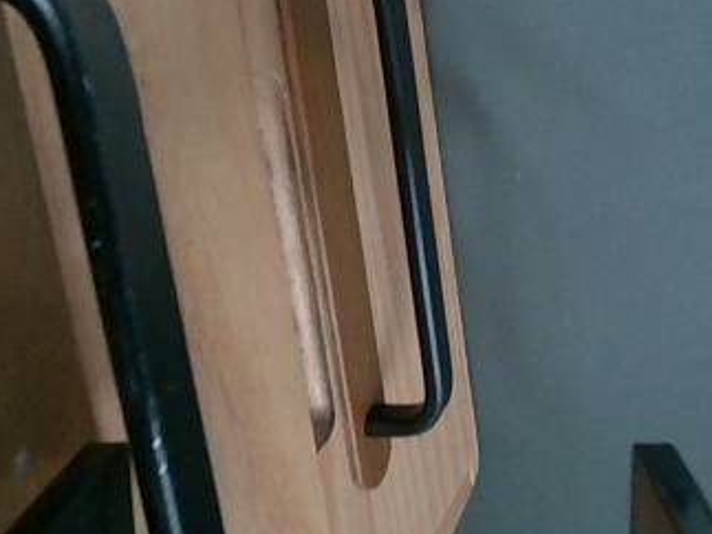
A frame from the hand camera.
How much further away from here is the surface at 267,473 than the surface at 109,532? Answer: 0.105 metres
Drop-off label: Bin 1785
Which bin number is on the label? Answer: Bin 1785
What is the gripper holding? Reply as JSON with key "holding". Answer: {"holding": null}
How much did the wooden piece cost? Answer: I can't tell its price from the photo.
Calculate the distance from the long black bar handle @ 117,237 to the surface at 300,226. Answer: 0.138 metres
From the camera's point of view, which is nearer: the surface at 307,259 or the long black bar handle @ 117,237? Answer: The long black bar handle @ 117,237
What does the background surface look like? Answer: It is a plain, grey surface.
